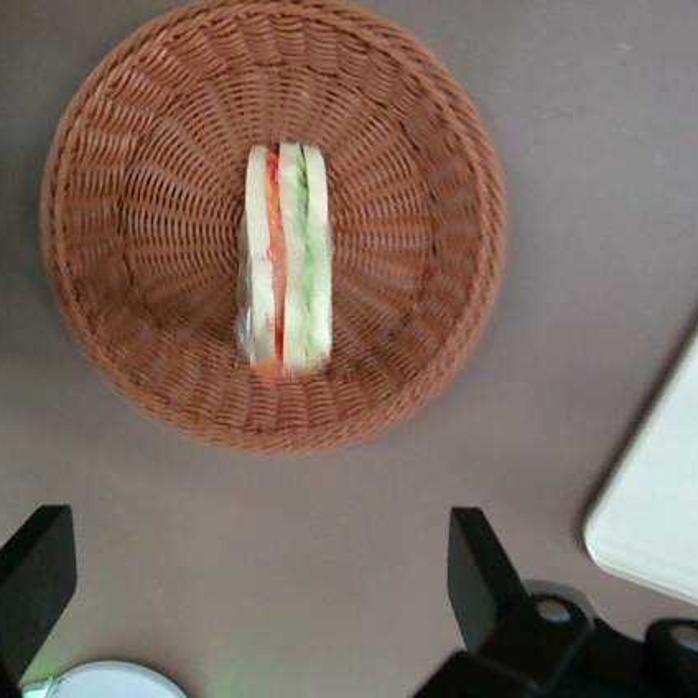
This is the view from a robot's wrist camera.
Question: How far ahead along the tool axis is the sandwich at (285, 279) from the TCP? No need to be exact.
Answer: Approximately 21 cm.

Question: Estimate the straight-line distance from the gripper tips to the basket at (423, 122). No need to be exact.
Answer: Approximately 30 cm.

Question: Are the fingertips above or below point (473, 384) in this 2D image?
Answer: Below.

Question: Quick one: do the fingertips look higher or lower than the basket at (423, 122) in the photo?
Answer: Lower.

